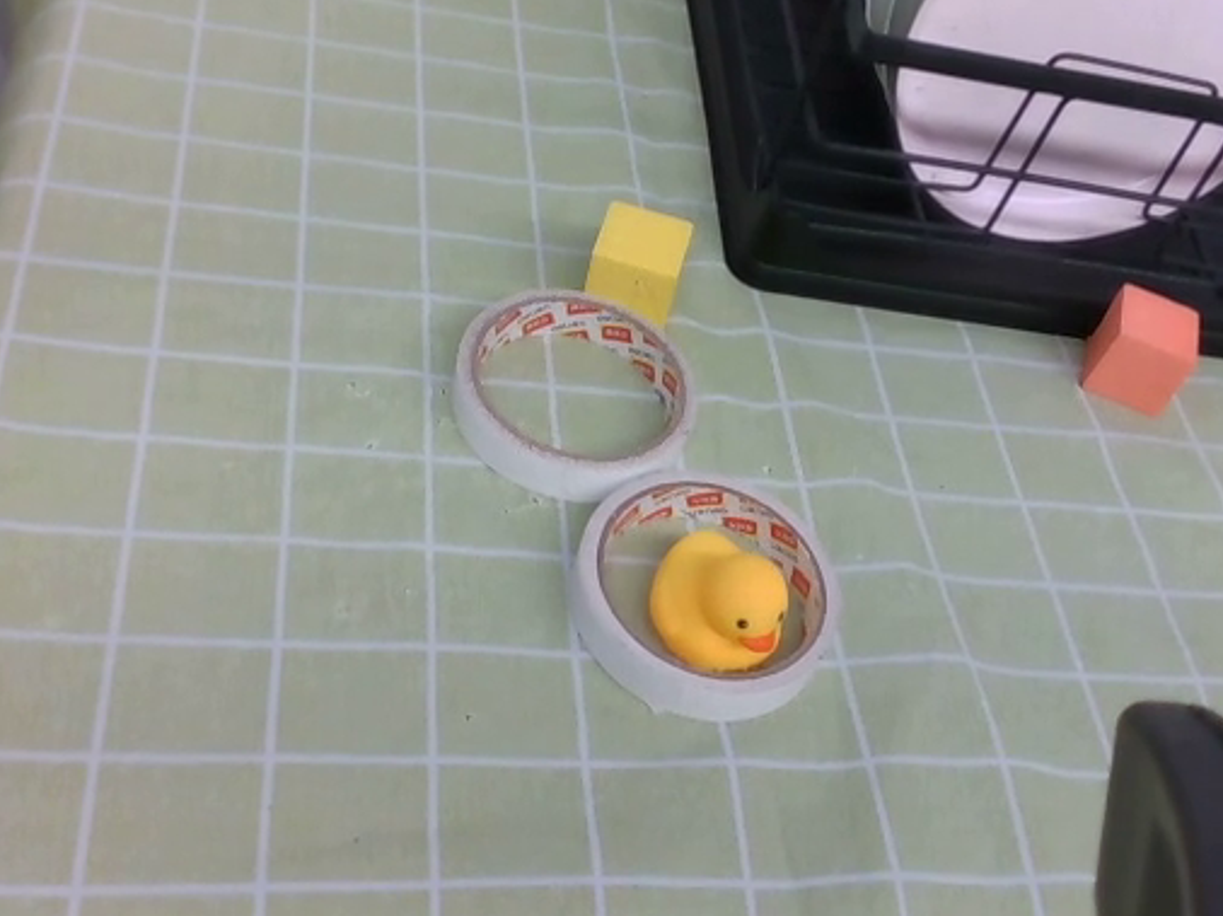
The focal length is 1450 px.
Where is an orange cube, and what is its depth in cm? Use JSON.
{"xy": [1142, 354], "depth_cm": 62.5}
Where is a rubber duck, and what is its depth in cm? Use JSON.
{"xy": [719, 595], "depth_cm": 48.3}
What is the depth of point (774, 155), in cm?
63.2
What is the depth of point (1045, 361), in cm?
65.3
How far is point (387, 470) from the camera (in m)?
0.522
